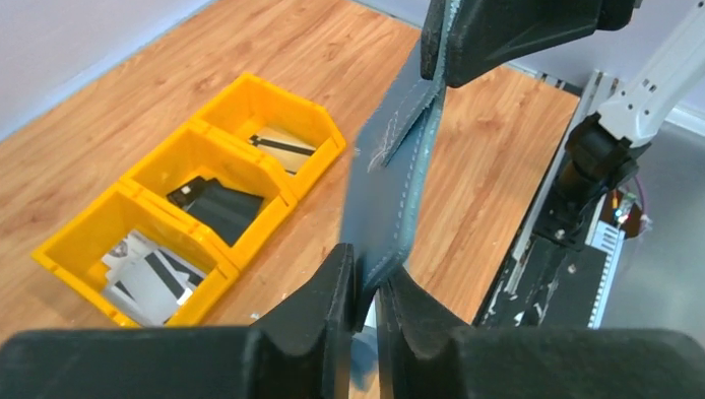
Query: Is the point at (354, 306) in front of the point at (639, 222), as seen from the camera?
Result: yes
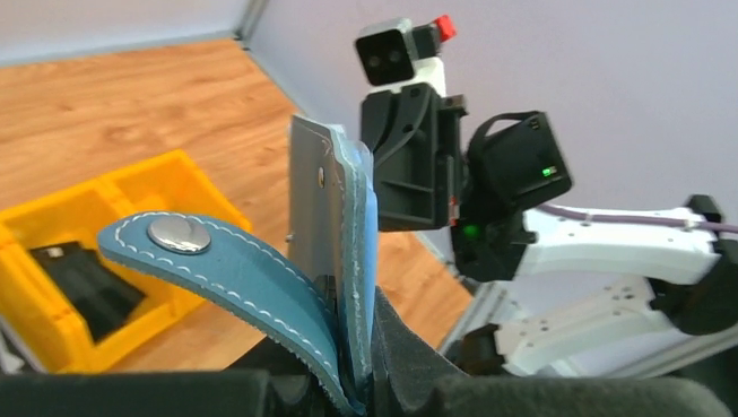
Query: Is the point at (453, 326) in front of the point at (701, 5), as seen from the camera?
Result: no
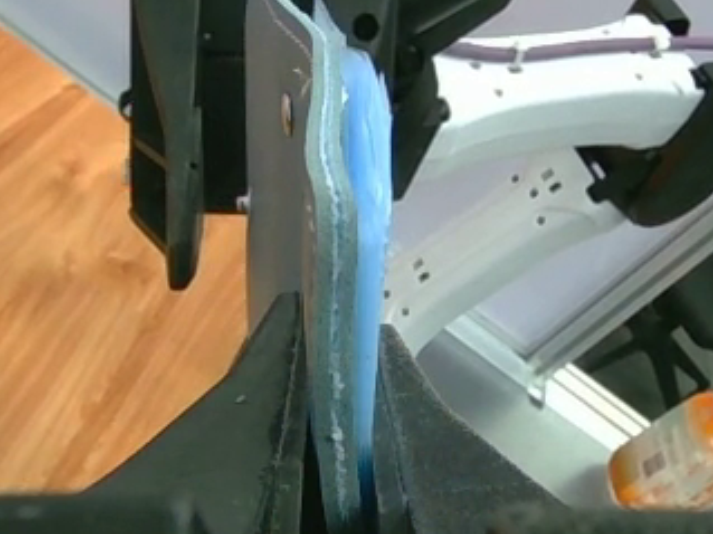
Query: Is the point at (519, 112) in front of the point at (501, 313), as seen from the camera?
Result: yes
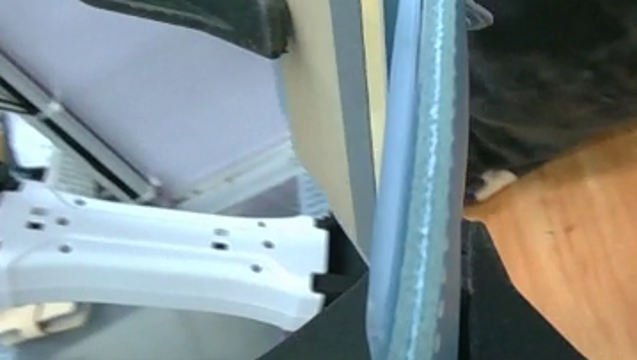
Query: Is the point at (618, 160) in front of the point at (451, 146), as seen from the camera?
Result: no
